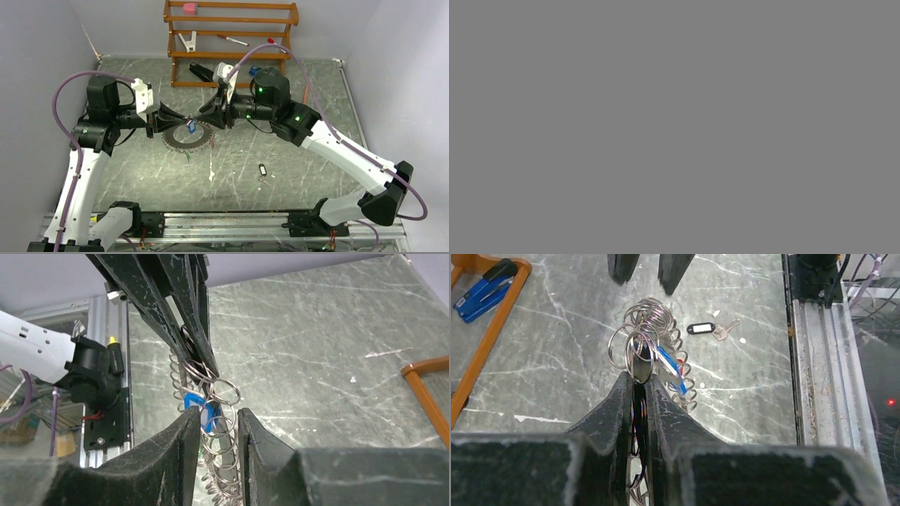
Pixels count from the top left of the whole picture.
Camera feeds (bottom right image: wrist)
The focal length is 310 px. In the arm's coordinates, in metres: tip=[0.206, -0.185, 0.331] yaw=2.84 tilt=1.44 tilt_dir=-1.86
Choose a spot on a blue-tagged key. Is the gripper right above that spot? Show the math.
Blue-tagged key: at (670, 373)
Going straight down, the gripper lands at: (646, 381)
Offset right in the image ≈ 0.011 m
Offset up in the image ≈ 0.004 m
Image right, in the arm's axes = (cos(yaw), sin(yaw)) = (cos(2.84), sin(2.84)) = (-0.955, 0.297)
Image up, in the arm's axes = (-sin(yaw), cos(yaw)) = (-0.297, -0.955)
Move = offset right × image right + offset up × image up = 0.011 × (-0.955, 0.297) + 0.004 × (-0.297, -0.955) = (-0.012, -0.001) m
Goal = tip + move = (0.206, -0.185) + (-0.012, -0.001) = (0.194, -0.186) m
Length of the move = √((-0.012)² + (-0.001)²) = 0.012 m
Lined up (within 0.02 m)? 0.012 < 0.02, so yes
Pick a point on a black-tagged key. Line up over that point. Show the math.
Black-tagged key: at (702, 329)
Going straight down, the gripper lands at: (646, 381)
Offset right in the image ≈ 0.047 m
Offset up in the image ≈ 0.248 m
Image right, in the arm's axes = (cos(yaw), sin(yaw)) = (cos(2.84), sin(2.84)) = (-0.955, 0.297)
Image up, in the arm's axes = (-sin(yaw), cos(yaw)) = (-0.297, -0.955)
Move = offset right × image right + offset up × image up = 0.047 × (-0.955, 0.297) + 0.248 × (-0.297, -0.955) = (-0.119, -0.223) m
Goal = tip + move = (0.206, -0.185) + (-0.119, -0.223) = (0.087, -0.408) m
Length of the move = √((-0.119)² + (-0.223)²) = 0.253 m
Lined up before moving (within 0.02 m)? 0.253 ≥ 0.02, so no
